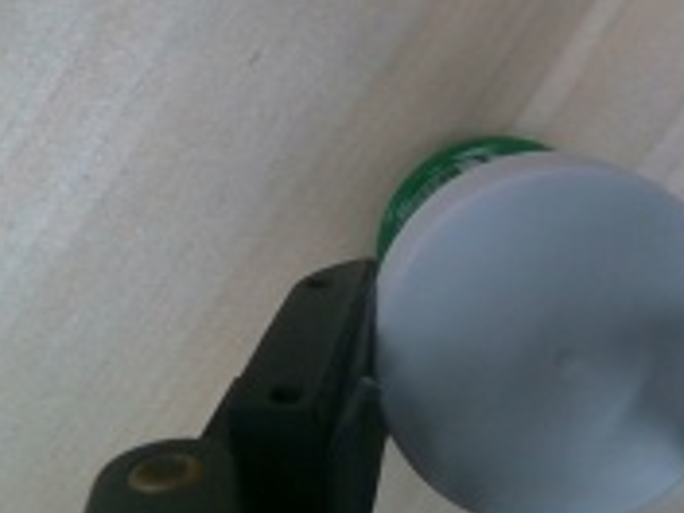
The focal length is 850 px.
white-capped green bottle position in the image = (x=557, y=363)
